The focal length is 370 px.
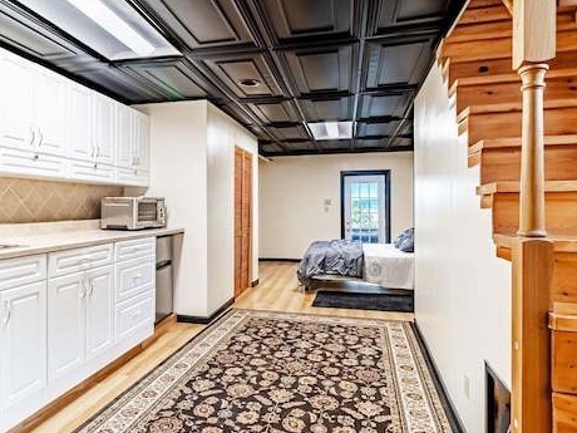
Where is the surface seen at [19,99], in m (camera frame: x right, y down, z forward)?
(-1.81, -0.78, 2.37)

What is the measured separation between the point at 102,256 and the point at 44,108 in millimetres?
1156

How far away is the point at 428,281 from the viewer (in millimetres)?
3204

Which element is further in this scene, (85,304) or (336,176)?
(336,176)

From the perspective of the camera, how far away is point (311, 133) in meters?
6.01

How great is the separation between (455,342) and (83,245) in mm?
2412

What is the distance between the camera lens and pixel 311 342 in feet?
11.6

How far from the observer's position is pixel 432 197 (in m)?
2.96

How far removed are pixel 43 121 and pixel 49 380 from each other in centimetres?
176

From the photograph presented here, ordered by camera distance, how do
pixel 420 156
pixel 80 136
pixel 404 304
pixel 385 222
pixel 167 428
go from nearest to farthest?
pixel 167 428
pixel 80 136
pixel 420 156
pixel 404 304
pixel 385 222

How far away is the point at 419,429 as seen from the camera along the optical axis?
7.07 ft

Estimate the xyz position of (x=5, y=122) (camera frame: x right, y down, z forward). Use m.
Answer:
(-1.82, -0.61, 2.26)

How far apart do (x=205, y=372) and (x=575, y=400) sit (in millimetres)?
2353

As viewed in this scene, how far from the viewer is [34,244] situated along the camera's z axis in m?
2.29

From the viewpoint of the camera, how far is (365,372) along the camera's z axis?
2.91 m

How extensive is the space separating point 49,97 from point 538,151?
299 centimetres

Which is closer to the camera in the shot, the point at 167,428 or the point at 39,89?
the point at 167,428

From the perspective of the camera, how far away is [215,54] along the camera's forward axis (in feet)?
9.24

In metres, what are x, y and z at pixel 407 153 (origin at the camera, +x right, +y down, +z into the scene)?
(2.42, -1.30, 8.00)

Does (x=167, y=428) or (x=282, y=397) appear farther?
(x=282, y=397)

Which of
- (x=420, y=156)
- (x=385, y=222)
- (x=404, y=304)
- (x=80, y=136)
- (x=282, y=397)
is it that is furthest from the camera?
(x=385, y=222)

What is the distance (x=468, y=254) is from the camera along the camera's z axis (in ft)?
6.44

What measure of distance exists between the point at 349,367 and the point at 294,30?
2502 mm
